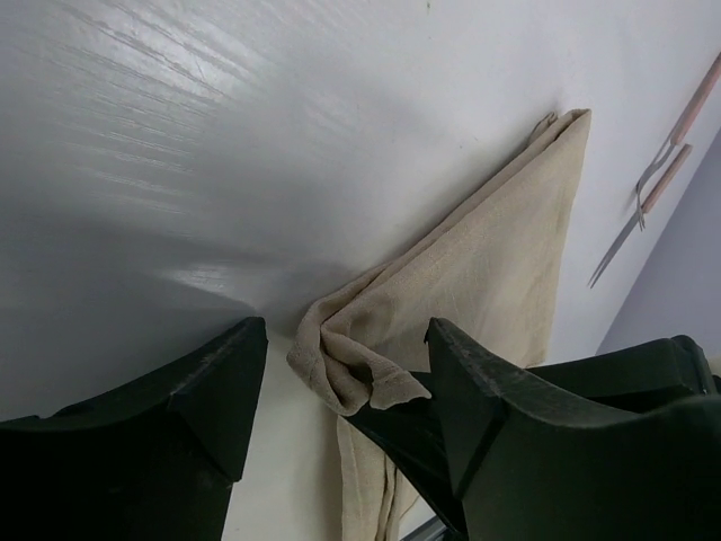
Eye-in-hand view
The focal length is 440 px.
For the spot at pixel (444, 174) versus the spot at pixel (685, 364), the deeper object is the spot at pixel (444, 174).
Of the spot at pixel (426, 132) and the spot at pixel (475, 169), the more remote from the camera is the spot at pixel (475, 169).
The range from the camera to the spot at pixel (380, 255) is 0.185 metres.
